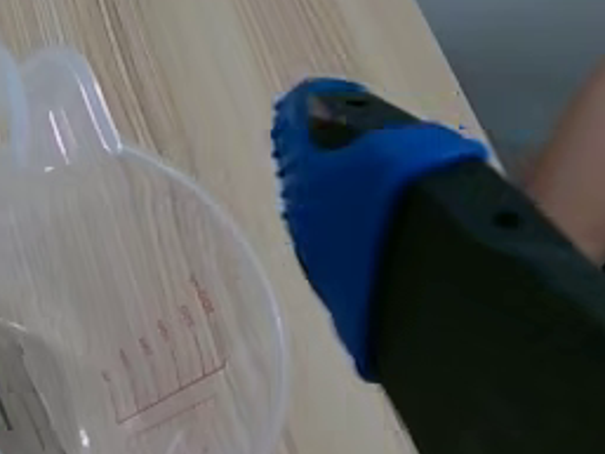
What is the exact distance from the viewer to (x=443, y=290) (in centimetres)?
10.7

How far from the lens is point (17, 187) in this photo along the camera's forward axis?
229 mm

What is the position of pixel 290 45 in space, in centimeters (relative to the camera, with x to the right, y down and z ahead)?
(-0.6, -8.7, 43.9)

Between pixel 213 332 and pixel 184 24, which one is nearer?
pixel 213 332

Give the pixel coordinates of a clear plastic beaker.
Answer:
(114, 351)

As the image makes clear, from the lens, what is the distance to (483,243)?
98 millimetres

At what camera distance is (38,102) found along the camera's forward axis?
229 millimetres

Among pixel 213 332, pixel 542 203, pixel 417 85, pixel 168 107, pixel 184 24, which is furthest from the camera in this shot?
pixel 542 203

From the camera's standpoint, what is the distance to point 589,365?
86 mm

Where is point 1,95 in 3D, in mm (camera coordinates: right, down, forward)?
(-74, -32, 219)

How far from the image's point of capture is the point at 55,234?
0.814ft

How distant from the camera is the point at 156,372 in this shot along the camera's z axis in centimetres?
25.9

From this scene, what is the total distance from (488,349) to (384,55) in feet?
1.309

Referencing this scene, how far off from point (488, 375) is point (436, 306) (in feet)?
0.036

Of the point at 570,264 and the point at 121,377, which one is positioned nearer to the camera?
the point at 570,264

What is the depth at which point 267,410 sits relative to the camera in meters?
0.220

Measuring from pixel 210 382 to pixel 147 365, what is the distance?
35mm
